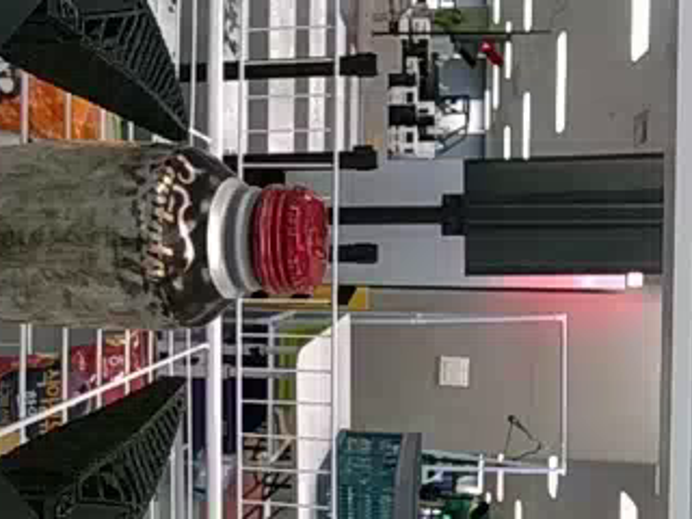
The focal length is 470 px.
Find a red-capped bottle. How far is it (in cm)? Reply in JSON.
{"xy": [288, 238], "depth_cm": 15.1}
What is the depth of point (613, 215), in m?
1.255
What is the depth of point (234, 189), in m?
0.157
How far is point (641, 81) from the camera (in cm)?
366.1
